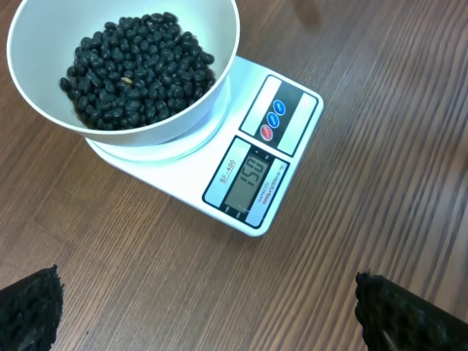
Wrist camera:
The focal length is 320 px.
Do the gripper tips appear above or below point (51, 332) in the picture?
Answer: Above.
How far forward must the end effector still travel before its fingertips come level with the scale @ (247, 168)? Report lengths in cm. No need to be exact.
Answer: 18 cm.
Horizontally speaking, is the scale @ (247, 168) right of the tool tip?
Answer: Yes.
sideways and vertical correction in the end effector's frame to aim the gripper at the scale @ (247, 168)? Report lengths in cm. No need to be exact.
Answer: Right 3 cm; down 4 cm.
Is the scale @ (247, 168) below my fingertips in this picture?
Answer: No.
